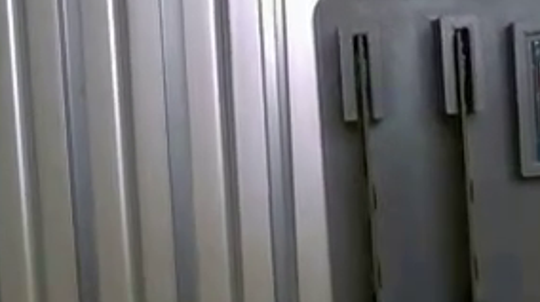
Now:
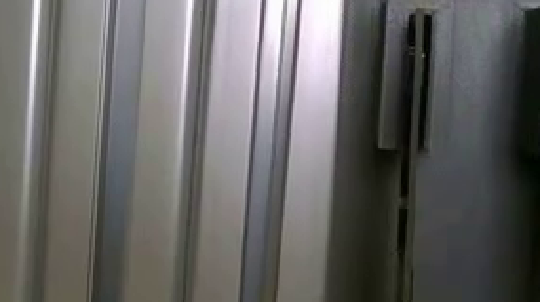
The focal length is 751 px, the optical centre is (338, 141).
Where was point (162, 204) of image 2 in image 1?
[213, 180]
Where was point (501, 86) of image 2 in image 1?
[421, 73]
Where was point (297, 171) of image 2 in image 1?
[298, 146]
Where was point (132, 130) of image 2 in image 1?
[186, 134]
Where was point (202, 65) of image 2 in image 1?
[227, 86]
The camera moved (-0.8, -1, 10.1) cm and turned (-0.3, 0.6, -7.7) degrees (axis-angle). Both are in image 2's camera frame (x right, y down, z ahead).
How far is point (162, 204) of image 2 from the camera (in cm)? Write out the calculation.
In image 1: (213, 180)
Lens distortion: small
Without the rotation = (213, 180) rotated by (0.3, -0.6, 7.7) degrees = (201, 158)
Parallax in y = 158 - 204 = -46 px
Pixels from centre = 158 - 141 = 17 px
Depth = (focal length · move down - pixels from centre · move ahead) / parallax = (751 · (-1) - 17 · 10.1) / (-46) = (-751 - 171.7) / (-46) = -922.7 / (-46) = 20.1 cm
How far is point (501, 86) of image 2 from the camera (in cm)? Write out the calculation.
In image 1: (421, 73)
Lens distortion: small
Without the rotation = (421, 73) rotated by (0.3, -0.6, 7.7) degrees = (422, 80)
Parallax in x = 422 - 501 = -79 px
Pixels from centre = 422 - 338 = 84 px
Depth = (focal length · move right - pixels from centre · move ahead) / parallax = (751 · (-0.8) - 84 · 10.1) / (-79) = (-600.8 - 848.4) / (-79) = -1449.2 / (-79) = 18.3 cm
